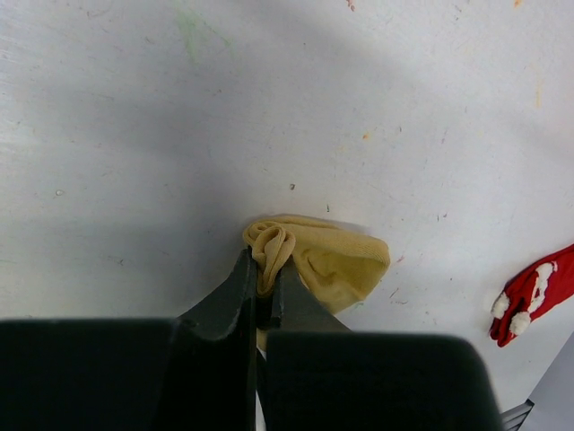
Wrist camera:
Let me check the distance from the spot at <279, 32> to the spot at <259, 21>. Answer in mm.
8mm.

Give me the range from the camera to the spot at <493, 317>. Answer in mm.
344mm.

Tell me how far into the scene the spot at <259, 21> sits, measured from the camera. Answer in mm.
121mm.

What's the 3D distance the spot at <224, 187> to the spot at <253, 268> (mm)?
39mm.

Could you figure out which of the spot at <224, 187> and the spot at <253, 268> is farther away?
The spot at <224, 187>.

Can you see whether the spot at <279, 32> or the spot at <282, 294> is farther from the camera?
The spot at <279, 32>.

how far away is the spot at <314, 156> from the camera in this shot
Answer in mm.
156mm.

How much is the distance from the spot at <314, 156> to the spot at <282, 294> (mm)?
79mm.

